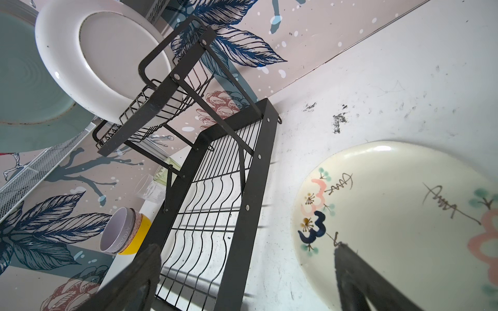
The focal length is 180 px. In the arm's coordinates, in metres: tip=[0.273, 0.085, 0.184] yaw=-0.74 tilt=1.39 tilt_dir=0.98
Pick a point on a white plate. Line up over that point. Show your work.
White plate: at (429, 247)
Going straight down, the gripper lands at: (348, 308)
Offset right in the picture ≈ 0.093 m
Offset up in the picture ≈ 0.031 m
Picture right, in the arm's axes = (cos(yaw), sin(yaw)) = (cos(-0.74), sin(-0.74)) = (0.738, -0.674)
Picture up, in the arm's axes = (-sin(yaw), cos(yaw)) = (0.674, 0.738)
Move = offset right * picture right + offset up * picture up = 0.093 * (0.738, -0.674) + 0.031 * (0.674, 0.738) = (0.090, -0.040) m
Target = tip + move = (0.273, 0.085) + (0.090, -0.040) = (0.363, 0.045) m
Distance to move = sqrt(0.090^2 + (-0.040)^2) = 0.098 m
Lined up before the move (within 0.02 m)? 0.098 >= 0.02, so no
